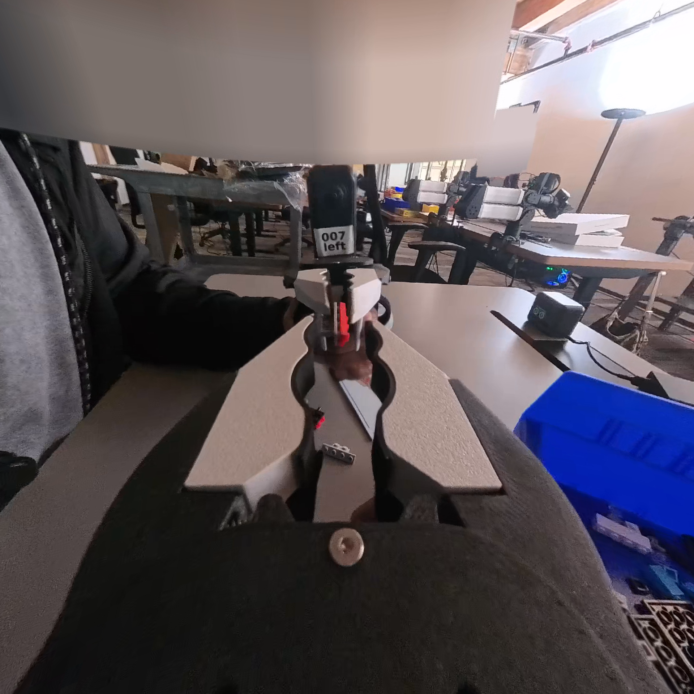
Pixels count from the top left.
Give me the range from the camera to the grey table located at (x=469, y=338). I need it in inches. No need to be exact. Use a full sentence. Relative to the camera, the grey table located at (x=469, y=338) sits at a depth of 19 inches.
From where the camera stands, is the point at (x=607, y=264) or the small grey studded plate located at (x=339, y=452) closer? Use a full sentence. Between the small grey studded plate located at (x=339, y=452) and the point at (x=607, y=264), the nearer to the camera turns out to be the small grey studded plate located at (x=339, y=452).
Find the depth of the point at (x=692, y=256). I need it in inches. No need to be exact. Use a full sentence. The distance between the lens and the point at (x=692, y=256) is 111 inches.
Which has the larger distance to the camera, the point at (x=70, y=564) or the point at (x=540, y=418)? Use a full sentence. In terms of distance to the camera, between the point at (x=70, y=564) and the point at (x=540, y=418) the larger belongs to the point at (x=540, y=418).
